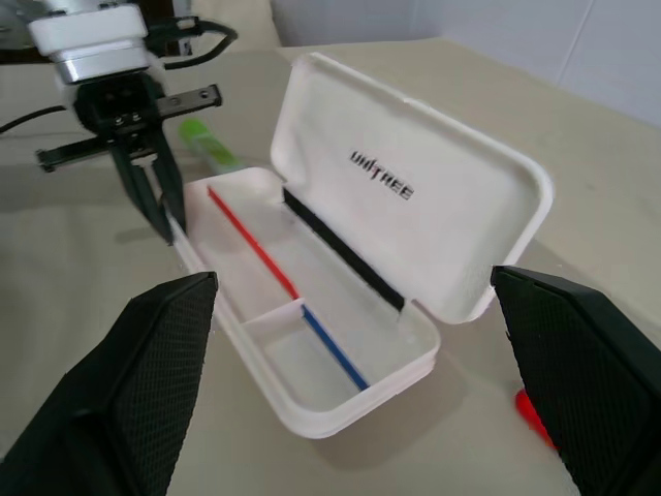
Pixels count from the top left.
The distance from the camera to the lime-green marker at column 207, row 145 comes out to thirty-eight centimetres.
From the viewpoint of this photo, pixel column 269, row 253 is twenty-eight centimetres away.
The distance of the pencil case at column 341, row 342 from the lime-green marker at column 207, row 145 is about twenty-four centimetres.
